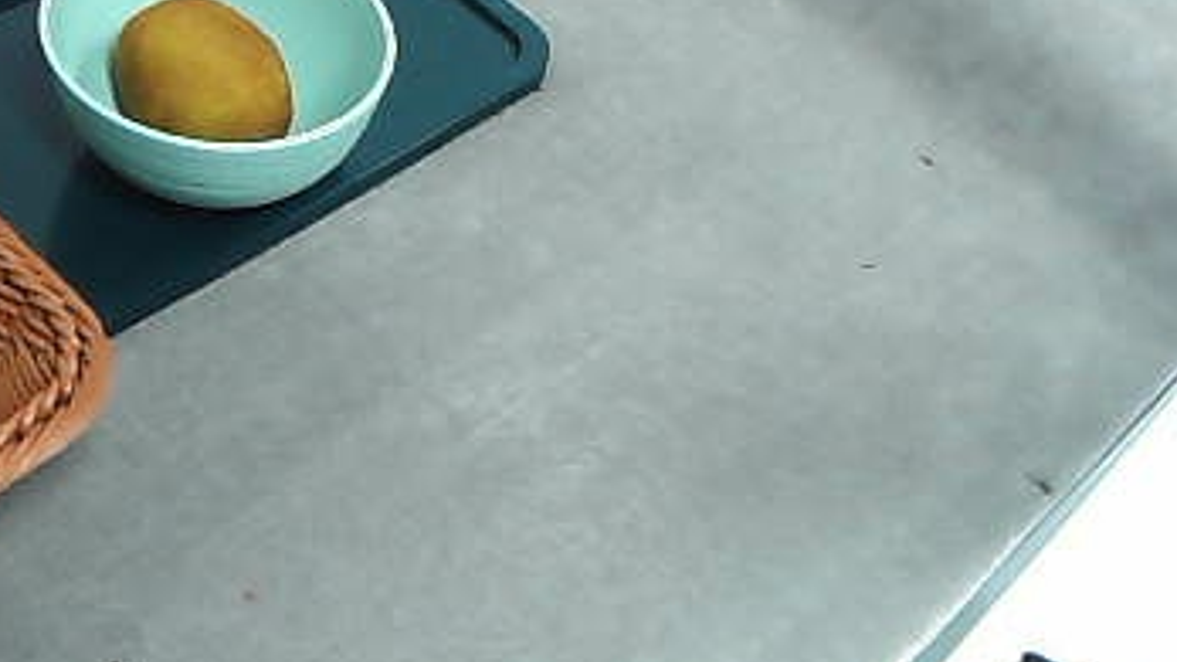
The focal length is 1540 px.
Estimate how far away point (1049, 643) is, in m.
0.503
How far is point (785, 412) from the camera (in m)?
0.543
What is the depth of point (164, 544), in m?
0.466
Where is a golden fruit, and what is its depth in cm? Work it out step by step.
Location: (198, 62)
Edges: (113, 67), (286, 67)
Span in the image = 286 - 113 = 173 px
Physical span ≈ 6.0 cm
Depth = focal length · physical span / span in the image = 1540 · 6.0 / 173 = 53.4 cm
